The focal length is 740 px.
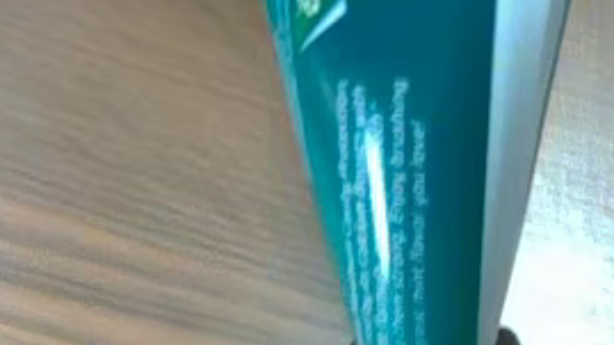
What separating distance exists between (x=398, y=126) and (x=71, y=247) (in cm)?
10.5

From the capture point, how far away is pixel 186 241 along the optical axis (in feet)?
0.485

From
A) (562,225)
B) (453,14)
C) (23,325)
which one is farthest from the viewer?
(23,325)

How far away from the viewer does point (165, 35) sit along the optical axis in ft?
0.425

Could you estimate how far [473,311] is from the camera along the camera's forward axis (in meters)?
0.067

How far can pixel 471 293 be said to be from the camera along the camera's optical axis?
6.7 cm

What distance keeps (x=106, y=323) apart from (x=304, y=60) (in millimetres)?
109

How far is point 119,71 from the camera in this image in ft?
0.440

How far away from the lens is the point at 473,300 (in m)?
0.067

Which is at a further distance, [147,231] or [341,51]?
[147,231]

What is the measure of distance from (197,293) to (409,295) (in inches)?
3.63

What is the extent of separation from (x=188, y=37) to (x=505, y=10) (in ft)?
0.255

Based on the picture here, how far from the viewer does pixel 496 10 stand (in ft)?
0.201

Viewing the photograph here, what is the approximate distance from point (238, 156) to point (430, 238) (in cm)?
7.7

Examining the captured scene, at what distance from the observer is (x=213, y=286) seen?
0.497 feet

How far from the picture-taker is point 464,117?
63mm

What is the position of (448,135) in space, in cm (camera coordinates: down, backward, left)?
(-0.3, -6.3, -1.2)

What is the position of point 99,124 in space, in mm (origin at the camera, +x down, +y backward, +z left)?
(-9, -139, 37)

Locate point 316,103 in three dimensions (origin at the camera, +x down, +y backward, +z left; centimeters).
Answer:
(-0.6, -6.6, -0.1)

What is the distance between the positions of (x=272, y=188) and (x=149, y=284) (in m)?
0.034

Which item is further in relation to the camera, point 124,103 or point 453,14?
point 124,103

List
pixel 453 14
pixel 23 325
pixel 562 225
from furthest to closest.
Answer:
pixel 23 325
pixel 562 225
pixel 453 14
